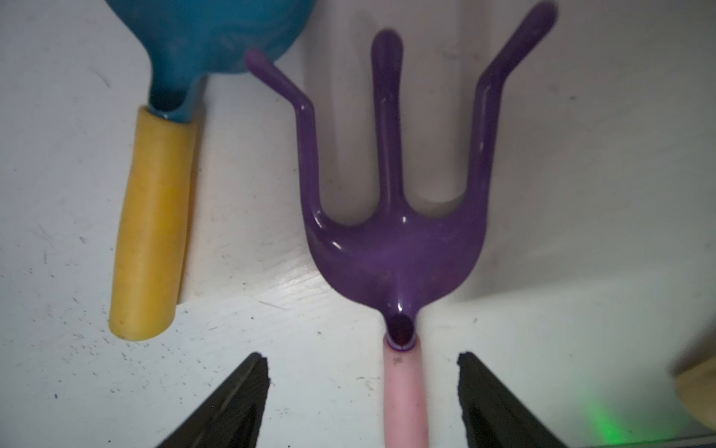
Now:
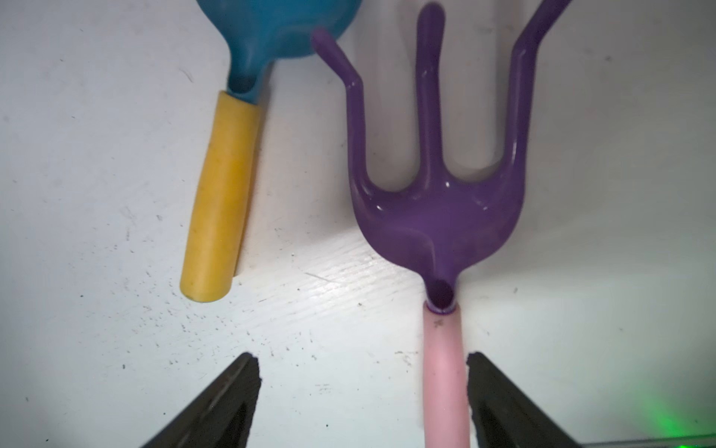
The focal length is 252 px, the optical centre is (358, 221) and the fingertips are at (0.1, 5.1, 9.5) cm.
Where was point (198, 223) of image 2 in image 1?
[124, 258]
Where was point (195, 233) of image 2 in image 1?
[121, 269]
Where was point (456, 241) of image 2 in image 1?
[417, 278]
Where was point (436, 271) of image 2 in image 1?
[396, 307]
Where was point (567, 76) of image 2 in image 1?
[532, 114]
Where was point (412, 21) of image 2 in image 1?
[368, 42]
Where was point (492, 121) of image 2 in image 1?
[455, 155]
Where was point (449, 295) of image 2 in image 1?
[409, 331]
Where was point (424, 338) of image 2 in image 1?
[384, 370]
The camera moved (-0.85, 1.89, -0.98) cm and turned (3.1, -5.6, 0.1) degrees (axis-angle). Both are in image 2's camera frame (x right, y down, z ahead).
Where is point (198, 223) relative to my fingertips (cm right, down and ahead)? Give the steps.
In image 1: (124, 258)
Lens distortion: small
Without the rotation = (124, 258) rotated by (-3.1, 5.6, -0.1) degrees = (164, 269)
Disparity in y = 269 - 223 = 46 px
Pixels from centre = 269 - 221 = 48 px
Depth = (focal length · move down - pixels from centre · move ahead) / disparity = (252 · 1.89 - 48 · (-0.98)) / 46 = (476.28 - (-47.04)) / 46 = 523.32 / 46 = 11.4 cm
Right of the camera = (x - centre x) · depth / focal length = (198 - 358) · 11.4 / 252 = -7.2 cm
Down from the camera = (y - centre y) · depth / focal length = (223 - 221) · 11.4 / 252 = 0.1 cm
Offset = (right, down, depth) - fingertips = (-7.2, 0.1, 11.4) - (0.1, 5.1, 9.5) = (-7.3, -5.0, 1.9) cm
Between the fingers? no
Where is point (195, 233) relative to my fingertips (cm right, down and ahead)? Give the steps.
In image 1: (121, 269)
Lens distortion: small
Without the rotation = (121, 269) rotated by (-3.1, 5.6, -0.1) degrees = (161, 279)
Disparity in y = 279 - 233 = 46 px
Pixels from centre = 279 - 221 = 58 px
Depth = (focal length · move down - pixels from centre · move ahead) / disparity = (252 · 1.89 - 58 · (-0.98)) / 46 = (476.28 - (-56.84)) / 46 = 533.12 / 46 = 11.6 cm
Right of the camera = (x - centre x) · depth / focal length = (195 - 358) · 11.6 / 252 = -7.5 cm
Down from the camera = (y - centre y) · depth / focal length = (233 - 221) · 11.6 / 252 = 0.6 cm
Offset = (right, down, depth) - fingertips = (-7.5, 0.6, 11.6) - (0.1, 5.1, 9.5) = (-7.6, -4.5, 2.1) cm
Between the fingers? no
